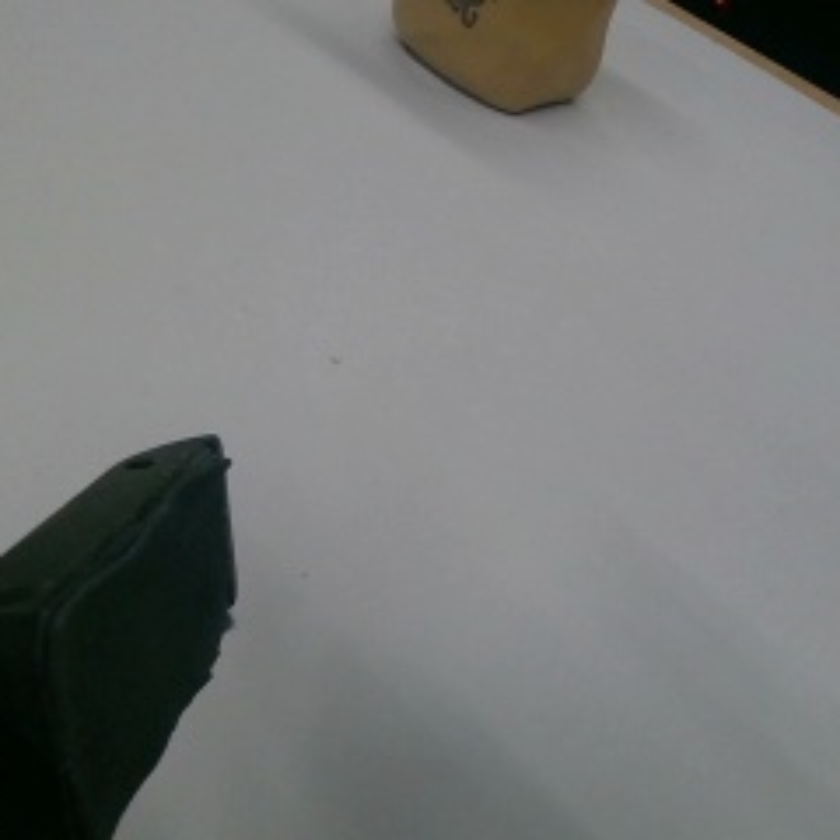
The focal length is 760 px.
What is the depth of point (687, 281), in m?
0.24
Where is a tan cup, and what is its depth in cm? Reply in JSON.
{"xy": [505, 43], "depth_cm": 27.3}
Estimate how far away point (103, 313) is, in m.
0.17
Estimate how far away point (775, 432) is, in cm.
20.5
